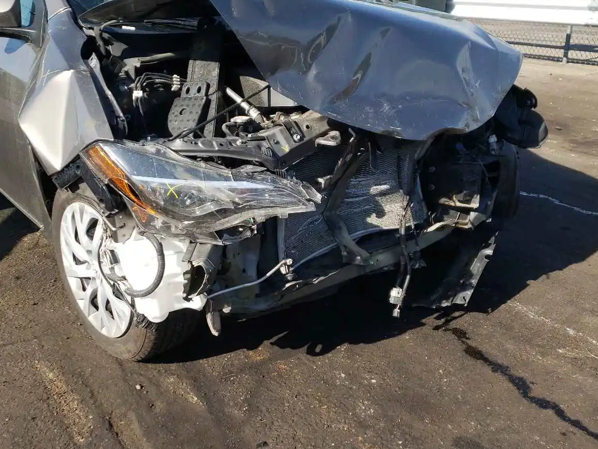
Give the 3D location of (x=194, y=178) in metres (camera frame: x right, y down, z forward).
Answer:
(-0.37, -0.16, 2.35)

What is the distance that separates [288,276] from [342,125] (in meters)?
0.64

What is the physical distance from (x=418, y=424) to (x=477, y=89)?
146 centimetres

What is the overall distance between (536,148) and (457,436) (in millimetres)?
4289

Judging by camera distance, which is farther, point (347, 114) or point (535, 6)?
point (535, 6)

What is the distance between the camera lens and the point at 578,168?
5725 mm

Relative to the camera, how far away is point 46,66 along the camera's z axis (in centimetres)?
285

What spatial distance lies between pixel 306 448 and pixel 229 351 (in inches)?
28.8

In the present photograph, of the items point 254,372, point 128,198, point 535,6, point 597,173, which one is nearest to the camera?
point 128,198

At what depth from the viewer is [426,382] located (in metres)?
2.93

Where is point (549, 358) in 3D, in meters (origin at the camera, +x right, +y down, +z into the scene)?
(1.15, 0.61, 3.13)

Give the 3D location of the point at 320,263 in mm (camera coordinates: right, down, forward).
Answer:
(92, 167, 2869)

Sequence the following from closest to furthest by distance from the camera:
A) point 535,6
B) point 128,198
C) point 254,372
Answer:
1. point 128,198
2. point 254,372
3. point 535,6

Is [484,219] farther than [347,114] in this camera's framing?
Yes

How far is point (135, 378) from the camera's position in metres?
2.92

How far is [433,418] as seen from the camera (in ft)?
8.89

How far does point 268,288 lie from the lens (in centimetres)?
267

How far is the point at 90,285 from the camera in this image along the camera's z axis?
300 cm

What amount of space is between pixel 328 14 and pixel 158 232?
1.13 meters

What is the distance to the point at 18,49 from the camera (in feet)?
10.4

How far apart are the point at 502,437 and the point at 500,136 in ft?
5.71

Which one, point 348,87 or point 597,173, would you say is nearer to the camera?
point 348,87

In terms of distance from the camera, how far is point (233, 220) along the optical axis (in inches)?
89.9
